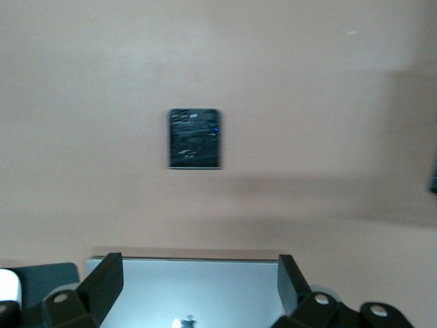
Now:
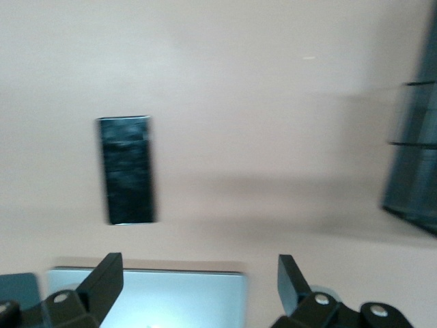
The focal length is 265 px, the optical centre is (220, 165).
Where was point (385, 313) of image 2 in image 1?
on the gripper
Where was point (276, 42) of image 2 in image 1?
[317, 17]
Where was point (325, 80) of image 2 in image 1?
[369, 55]
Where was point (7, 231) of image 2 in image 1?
[46, 220]
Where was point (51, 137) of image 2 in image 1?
[87, 124]
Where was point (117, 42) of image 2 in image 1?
[152, 23]
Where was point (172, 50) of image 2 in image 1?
[208, 30]
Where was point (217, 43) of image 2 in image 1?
[255, 21]
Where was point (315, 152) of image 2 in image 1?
[358, 132]
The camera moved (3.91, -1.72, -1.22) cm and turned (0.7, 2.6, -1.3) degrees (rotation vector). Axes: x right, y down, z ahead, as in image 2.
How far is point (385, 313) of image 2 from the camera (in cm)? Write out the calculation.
In image 1: it moves with the camera, so can't triangulate
Depth by eye ~ 9.4 cm
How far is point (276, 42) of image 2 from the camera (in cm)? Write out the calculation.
In image 1: (317, 17)
Lens distortion: small
With the camera's turn undone = (317, 17) rotated by (-0.7, -2.6, 1.3) degrees = (306, 26)
Parallax in x = 306 - 276 = 30 px
Pixels from centre = 306 - 220 = 86 px
Depth = (focal length * move right - pixels from centre * move ahead) / parallax = (265 * 3.91 - 86 * (-1.22)) / 30 = (1036.15 - (-104.92)) / 30 = 1141.07 / 30 = 38.0 cm
